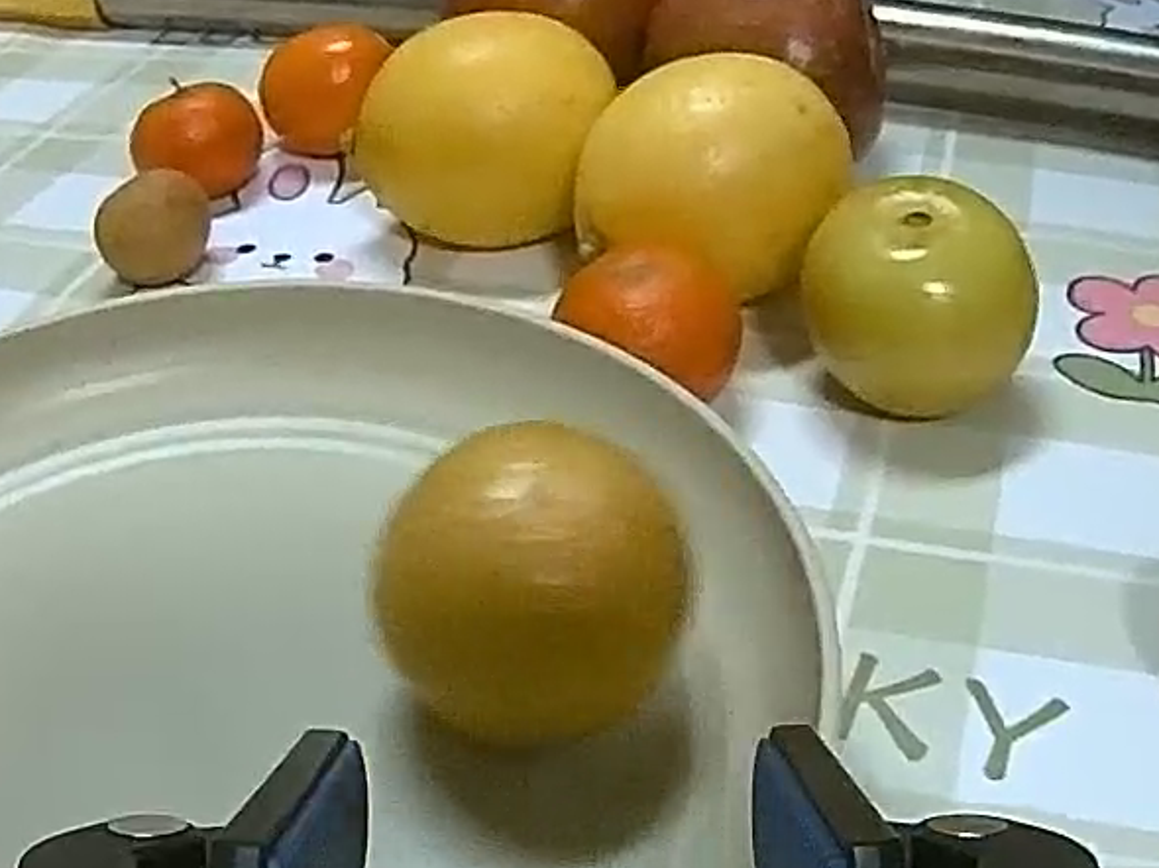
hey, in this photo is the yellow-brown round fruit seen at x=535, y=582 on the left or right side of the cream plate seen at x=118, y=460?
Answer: Right.
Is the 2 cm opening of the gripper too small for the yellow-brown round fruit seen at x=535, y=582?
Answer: Yes.
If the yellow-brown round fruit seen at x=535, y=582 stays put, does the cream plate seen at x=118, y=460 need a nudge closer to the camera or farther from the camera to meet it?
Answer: Closer.
